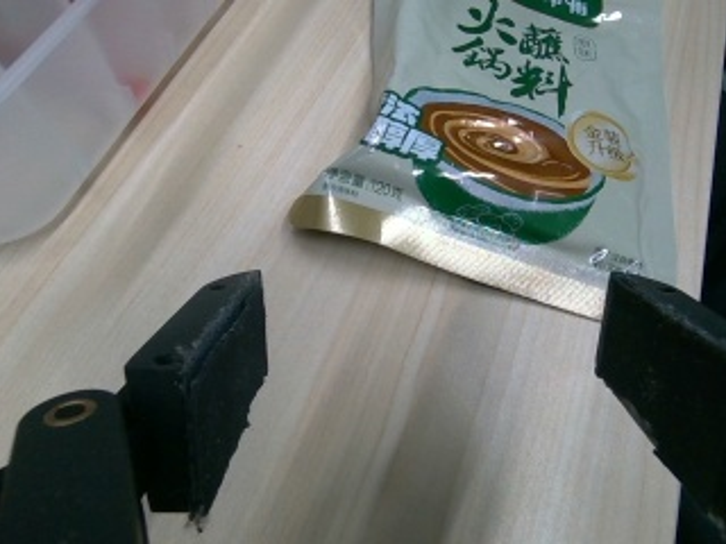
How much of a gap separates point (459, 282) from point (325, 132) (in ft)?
0.23

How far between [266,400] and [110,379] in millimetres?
42

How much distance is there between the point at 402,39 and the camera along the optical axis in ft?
0.56

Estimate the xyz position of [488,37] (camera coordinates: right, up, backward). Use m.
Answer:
(0.049, 0.091, -0.188)

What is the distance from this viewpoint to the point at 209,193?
0.16 m

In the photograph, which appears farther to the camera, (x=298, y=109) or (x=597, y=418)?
(x=298, y=109)

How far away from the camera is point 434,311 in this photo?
0.15 m

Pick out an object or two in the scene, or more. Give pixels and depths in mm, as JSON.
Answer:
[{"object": "packet", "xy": [504, 137], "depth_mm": 161}]

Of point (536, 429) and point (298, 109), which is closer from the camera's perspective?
point (536, 429)

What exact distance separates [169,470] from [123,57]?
0.12 m

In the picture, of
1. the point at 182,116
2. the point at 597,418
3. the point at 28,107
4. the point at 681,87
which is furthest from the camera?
the point at 681,87

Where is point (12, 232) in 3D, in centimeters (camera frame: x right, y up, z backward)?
(-9.5, 1.1, -13.8)

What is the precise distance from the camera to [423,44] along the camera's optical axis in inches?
6.76

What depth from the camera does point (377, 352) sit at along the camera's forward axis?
0.470ft

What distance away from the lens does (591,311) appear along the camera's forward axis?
0.15 metres

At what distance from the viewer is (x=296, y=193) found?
16.4cm

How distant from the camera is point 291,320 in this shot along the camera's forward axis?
0.479 ft
